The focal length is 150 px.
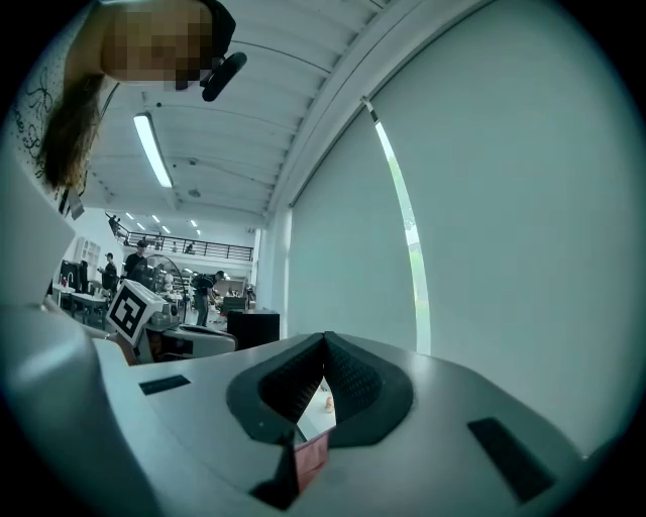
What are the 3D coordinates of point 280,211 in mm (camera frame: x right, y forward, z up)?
(-666, 2248, 718)

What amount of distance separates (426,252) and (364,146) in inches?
32.94

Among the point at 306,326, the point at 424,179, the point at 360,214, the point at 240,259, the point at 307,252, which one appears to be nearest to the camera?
the point at 424,179

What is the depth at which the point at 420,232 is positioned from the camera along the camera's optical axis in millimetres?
541

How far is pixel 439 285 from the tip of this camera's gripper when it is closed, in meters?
0.55

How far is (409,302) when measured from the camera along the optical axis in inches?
21.67

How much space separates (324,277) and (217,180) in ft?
7.74

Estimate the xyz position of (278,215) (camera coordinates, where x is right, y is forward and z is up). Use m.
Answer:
(-0.691, 2.231, 0.649)

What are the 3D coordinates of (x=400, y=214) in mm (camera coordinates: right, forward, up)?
(350, 633, 197)

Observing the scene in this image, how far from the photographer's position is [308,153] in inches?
58.05

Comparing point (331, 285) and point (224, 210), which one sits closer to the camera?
point (331, 285)

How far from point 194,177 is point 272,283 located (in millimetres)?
2113

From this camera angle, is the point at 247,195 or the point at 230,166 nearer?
the point at 230,166

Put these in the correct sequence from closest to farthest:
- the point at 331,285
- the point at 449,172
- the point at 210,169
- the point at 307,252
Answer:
the point at 449,172
the point at 331,285
the point at 307,252
the point at 210,169

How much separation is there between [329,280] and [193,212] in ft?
10.25

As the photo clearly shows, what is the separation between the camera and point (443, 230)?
0.46 metres

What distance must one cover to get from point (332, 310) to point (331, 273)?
0.26m

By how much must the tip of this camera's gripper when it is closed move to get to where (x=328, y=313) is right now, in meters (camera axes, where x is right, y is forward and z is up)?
(0.046, 0.956, -0.351)

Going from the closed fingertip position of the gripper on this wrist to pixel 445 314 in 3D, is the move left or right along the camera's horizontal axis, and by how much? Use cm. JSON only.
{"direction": "right", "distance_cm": 42.5}

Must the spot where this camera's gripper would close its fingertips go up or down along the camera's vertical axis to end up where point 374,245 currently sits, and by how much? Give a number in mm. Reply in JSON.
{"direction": "up", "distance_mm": 115}

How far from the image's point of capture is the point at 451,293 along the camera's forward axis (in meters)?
0.41

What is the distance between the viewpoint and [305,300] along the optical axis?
1450mm

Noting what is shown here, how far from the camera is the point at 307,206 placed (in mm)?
1720

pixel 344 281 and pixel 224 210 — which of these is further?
pixel 224 210

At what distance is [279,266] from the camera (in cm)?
204.9

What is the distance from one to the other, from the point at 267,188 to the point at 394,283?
2.50 meters

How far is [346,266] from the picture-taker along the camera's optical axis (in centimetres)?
94.8
